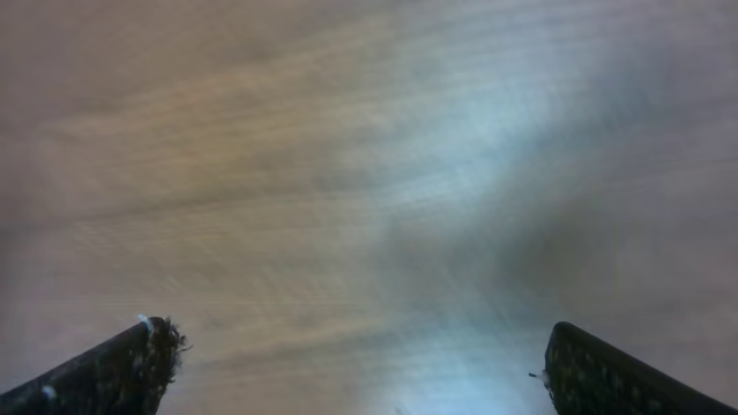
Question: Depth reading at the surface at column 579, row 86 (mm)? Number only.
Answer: 173

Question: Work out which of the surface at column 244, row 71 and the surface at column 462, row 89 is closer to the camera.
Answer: surface at column 462, row 89

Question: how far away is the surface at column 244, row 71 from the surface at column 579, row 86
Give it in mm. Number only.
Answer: 189

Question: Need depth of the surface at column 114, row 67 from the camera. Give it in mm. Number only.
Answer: 272

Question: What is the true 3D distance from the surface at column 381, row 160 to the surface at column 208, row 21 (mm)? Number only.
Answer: 149

